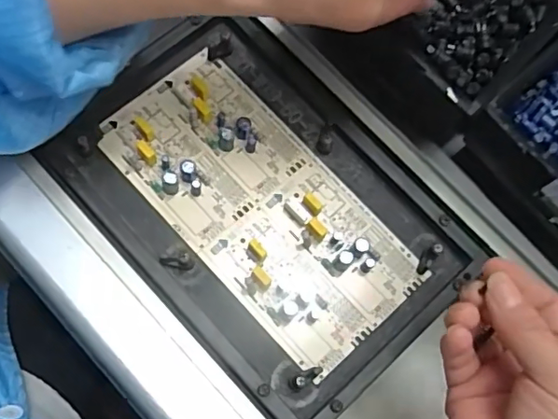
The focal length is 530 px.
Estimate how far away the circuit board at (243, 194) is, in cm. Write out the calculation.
Edge pixels: (146, 91), (375, 329)
Physical span ≈ 21.1 cm
Span in pixels = √((375 - 146)² + (329 - 91)²) = 330 px
Depth = focal length × physical span / span in pixels = 530 × 21.1 / 330 = 33.9 cm
